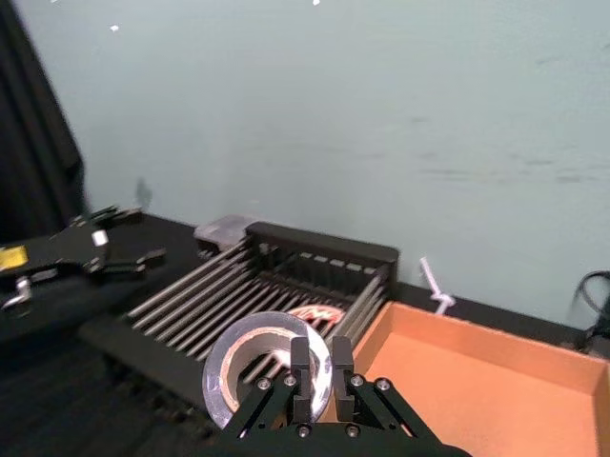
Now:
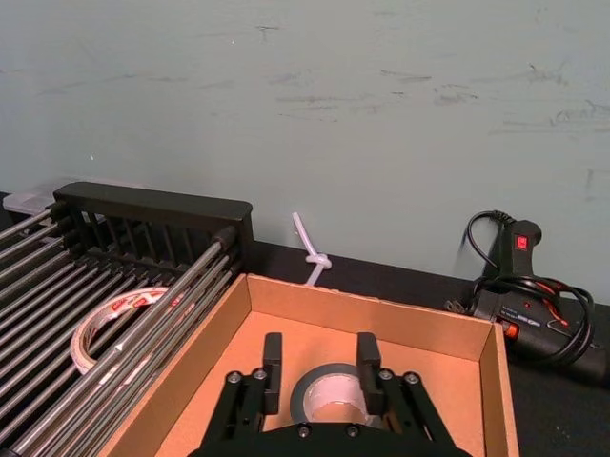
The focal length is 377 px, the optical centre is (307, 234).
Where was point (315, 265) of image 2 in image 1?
[439, 302]
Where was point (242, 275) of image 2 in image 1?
[389, 303]
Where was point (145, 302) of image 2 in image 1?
[311, 316]
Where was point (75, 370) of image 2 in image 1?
[270, 359]
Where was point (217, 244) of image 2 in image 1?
[377, 278]
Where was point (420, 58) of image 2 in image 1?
[546, 148]
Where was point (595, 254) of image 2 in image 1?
out of view
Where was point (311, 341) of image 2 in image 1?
[443, 361]
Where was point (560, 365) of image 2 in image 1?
out of view
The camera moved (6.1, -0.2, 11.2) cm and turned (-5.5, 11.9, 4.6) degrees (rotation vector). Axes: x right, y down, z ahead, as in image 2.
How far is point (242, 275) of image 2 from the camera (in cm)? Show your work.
In image 1: (389, 303)
Lens distortion: small
Without the rotation = (389, 303) rotated by (5.5, -11.9, -4.6) degrees = (313, 261)
Shift in x = 313 - 242 = 71 px
Pixels from centre = 313 - 307 = 6 px
Depth = (focal length · move right - pixels from centre · move ahead) / shift = (377 · 6.1 - 6 · 11.2) / 71 = (2299.7 - 67.2) / 71 = 2232.5 / 71 = 31.4 cm
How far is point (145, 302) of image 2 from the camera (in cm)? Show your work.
In image 1: (311, 316)
Lens distortion: small
Without the rotation = (311, 316) rotated by (5.5, -11.9, -4.6) degrees = (238, 282)
Shift in x = 238 - 145 = 93 px
Pixels from centre = 238 - 307 = -69 px
Depth = (focal length · move right - pixels from centre · move ahead) / shift = (377 · 6.1 - (-69) · 11.2) / 93 = (2299.7 - (-772.8)) / 93 = 3072.5 / 93 = 33.0 cm
